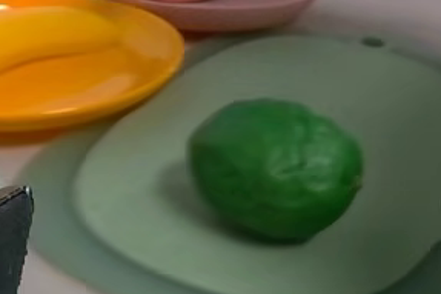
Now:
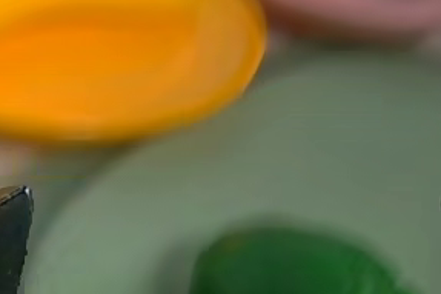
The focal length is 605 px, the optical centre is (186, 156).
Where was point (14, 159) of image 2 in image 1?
[38, 141]
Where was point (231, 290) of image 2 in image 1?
[215, 140]
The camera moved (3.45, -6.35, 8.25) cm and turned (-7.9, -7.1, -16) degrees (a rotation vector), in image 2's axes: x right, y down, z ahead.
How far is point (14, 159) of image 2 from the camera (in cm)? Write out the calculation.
Match in image 1: (38, 141)
Lens distortion: small
With the camera's turn undone = (38, 141) rotated by (7.9, 7.1, 16) degrees = (134, 29)
Parallax in y = 29 - 159 = -130 px
Pixels from centre = 29 - 156 = -127 px
Depth = (focal length · move down - pixels from centre · move ahead) / parallax = (605 · (-6.35) - (-127) · 8.25) / (-130) = (-3841.75 - (-1047.75)) / (-130) = -2794 / (-130) = 21.5 cm
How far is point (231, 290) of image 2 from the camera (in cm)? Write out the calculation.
Match in image 1: (215, 140)
Lens distortion: small
With the camera's turn undone = (215, 140) rotated by (7.9, 7.1, 16) degrees = (306, 75)
Parallax in y = 75 - 290 = -215 px
Pixels from centre = 75 - 156 = -81 px
Depth = (focal length · move down - pixels from centre · move ahead) / parallax = (605 · (-6.35) - (-81) · 8.25) / (-215) = (-3841.75 - (-668.25)) / (-215) = -3173.5 / (-215) = 14.8 cm
